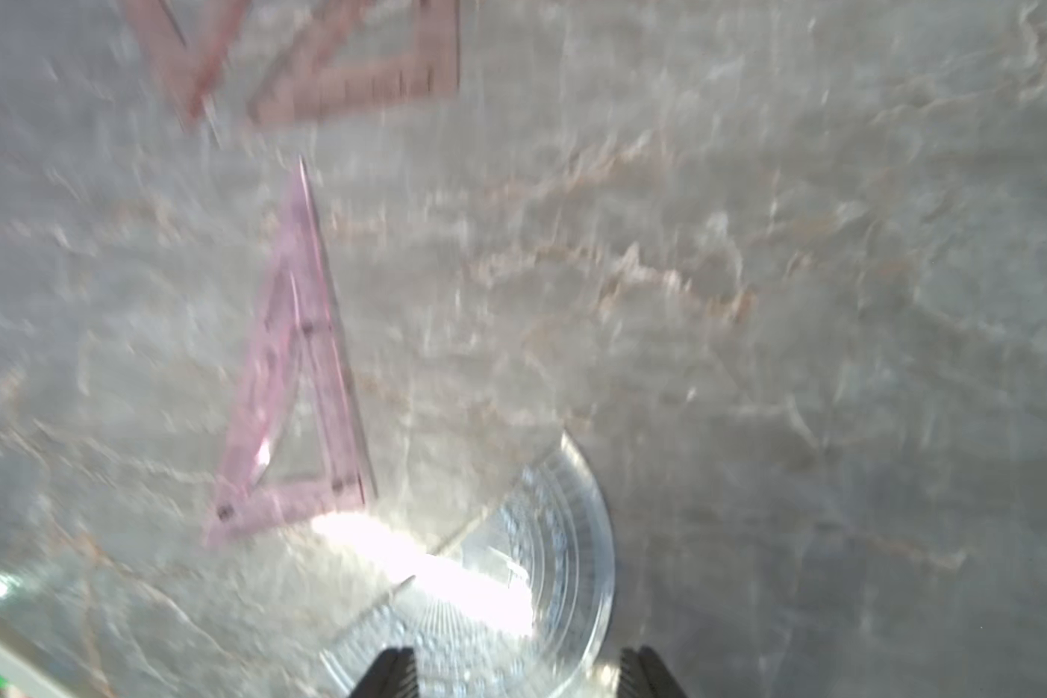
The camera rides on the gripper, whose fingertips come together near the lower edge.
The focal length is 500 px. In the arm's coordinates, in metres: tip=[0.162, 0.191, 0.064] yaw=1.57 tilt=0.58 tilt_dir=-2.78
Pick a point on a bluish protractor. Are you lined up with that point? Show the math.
Bluish protractor: at (566, 549)
Spot straight below the gripper: (554, 596)
Offset right in the image ≈ 0.003 m
Offset up in the image ≈ 0.013 m
Image right, in the arm's axes = (cos(yaw), sin(yaw)) = (cos(1.57), sin(1.57)) = (0.001, 1.000)
Image up, in the arm's axes = (-sin(yaw), cos(yaw)) = (-1.000, 0.001)
Move = offset right × image right + offset up × image up = 0.003 × (0.001, 1.000) + 0.013 × (-1.000, 0.001) = (-0.013, 0.003) m
Goal = tip + move = (0.162, 0.191) + (-0.013, 0.003) = (0.149, 0.194) m
Length of the move = √((-0.013)² + 0.003²) = 0.013 m
Lined up (within 0.02 m)? 0.013 < 0.02, so yes
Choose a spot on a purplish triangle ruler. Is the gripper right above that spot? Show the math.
Purplish triangle ruler: at (304, 501)
Spot straight below the gripper: (554, 596)
Offset right in the image ≈ -0.083 m
Offset up in the image ≈ 0.024 m
Image right, in the arm's axes = (cos(yaw), sin(yaw)) = (cos(1.57), sin(1.57)) = (0.001, 1.000)
Image up, in the arm's axes = (-sin(yaw), cos(yaw)) = (-1.000, 0.001)
Move = offset right × image right + offset up × image up = -0.083 × (0.001, 1.000) + 0.024 × (-1.000, 0.001) = (-0.024, -0.083) m
Goal = tip + move = (0.162, 0.191) + (-0.024, -0.083) = (0.138, 0.108) m
Length of the move = √((-0.024)² + (-0.083)²) = 0.086 m
Lined up (within 0.02 m)? 0.086 ≥ 0.02, so no
